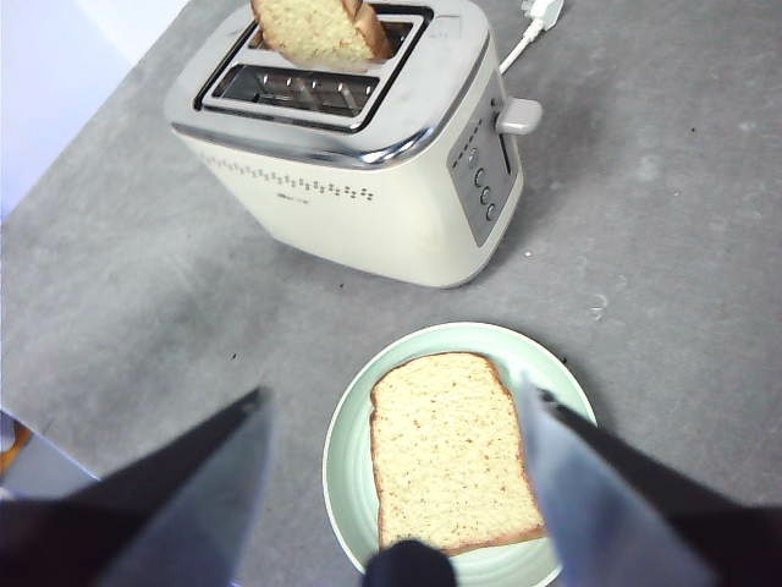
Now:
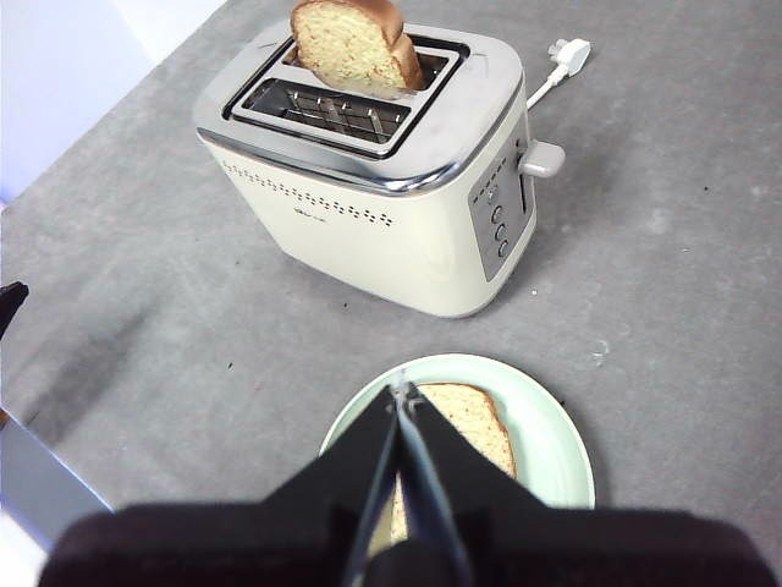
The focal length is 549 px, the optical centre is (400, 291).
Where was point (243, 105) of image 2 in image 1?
[214, 94]
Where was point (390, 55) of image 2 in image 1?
[353, 27]
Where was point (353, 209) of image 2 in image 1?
[333, 187]
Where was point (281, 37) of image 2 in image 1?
[245, 21]
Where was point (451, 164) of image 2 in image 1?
[425, 130]
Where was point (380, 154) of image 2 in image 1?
[353, 128]
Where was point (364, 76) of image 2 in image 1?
[331, 51]
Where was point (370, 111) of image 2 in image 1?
[341, 86]
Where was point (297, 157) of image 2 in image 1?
[272, 140]
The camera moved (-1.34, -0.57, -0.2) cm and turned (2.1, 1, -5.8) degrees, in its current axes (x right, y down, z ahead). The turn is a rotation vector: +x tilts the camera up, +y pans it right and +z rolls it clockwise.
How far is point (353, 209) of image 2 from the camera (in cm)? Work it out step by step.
In image 1: (333, 187)
Lens distortion: small
Without the rotation = (333, 187) rotated by (-2.1, -1, 5.8) degrees = (334, 201)
Parallax in x = 334 - 353 = -19 px
Pixels from centre = 334 - 400 = -66 px
Depth = (focal length · move right - pixels from centre · move ahead) / parallax = (549 · (-1.34) - (-66) · (-0.2)) / (-19) = (-735.66 - 13.2) / (-19) = -748.86 / (-19) = 39.4 cm
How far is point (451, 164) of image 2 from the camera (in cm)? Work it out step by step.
In image 1: (425, 130)
Lens distortion: small
Without the rotation = (425, 130) rotated by (-2.1, -1, 5.8) degrees = (430, 155)
Parallax in x = 430 - 451 = -21 px
Pixels from centre = 430 - 400 = 30 px
Depth = (focal length · move right - pixels from centre · move ahead) / parallax = (549 · (-1.34) - 30 · (-0.2)) / (-21) = (-735.66 - (-6)) / (-21) = -729.66 / (-21) = 34.7 cm
